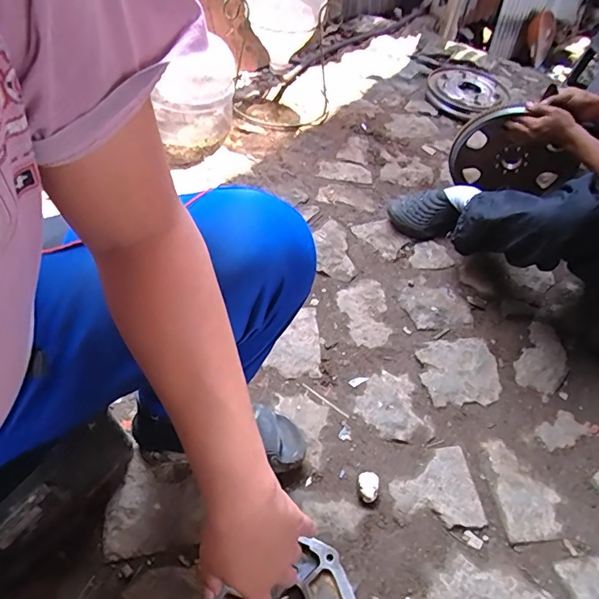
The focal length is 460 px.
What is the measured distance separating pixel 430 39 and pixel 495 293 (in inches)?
58.73

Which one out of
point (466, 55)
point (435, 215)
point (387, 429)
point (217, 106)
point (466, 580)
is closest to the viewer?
point (466, 580)

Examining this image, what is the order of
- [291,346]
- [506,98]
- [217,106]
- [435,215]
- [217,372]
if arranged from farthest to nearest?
[506,98]
[217,106]
[435,215]
[291,346]
[217,372]

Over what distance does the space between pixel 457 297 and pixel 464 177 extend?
16.61 inches

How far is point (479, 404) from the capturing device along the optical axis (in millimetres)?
954

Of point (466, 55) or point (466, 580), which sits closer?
point (466, 580)

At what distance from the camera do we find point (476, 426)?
3.030 feet

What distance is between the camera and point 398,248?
118.4 cm

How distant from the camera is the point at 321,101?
60.28 inches

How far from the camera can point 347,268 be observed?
1.131m

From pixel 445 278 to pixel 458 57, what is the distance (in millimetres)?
1218

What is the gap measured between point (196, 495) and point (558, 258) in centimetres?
79.9

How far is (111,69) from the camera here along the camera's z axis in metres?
0.249

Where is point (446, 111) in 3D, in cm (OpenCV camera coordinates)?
(51.3, -65.7, 159.3)

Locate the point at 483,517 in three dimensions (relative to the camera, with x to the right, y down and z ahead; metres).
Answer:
(0.324, 0.382, 0.798)

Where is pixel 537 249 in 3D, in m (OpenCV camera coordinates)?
(0.470, -0.100, 0.899)

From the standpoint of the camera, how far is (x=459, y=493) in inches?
32.35

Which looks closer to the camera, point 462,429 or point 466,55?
point 462,429

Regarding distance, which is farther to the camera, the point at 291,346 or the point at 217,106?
the point at 217,106

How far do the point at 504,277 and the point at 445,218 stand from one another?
20.9 cm

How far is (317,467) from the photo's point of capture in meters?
0.840

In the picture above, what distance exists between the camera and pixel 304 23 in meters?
1.214

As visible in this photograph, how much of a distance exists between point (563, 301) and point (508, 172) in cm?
38.3
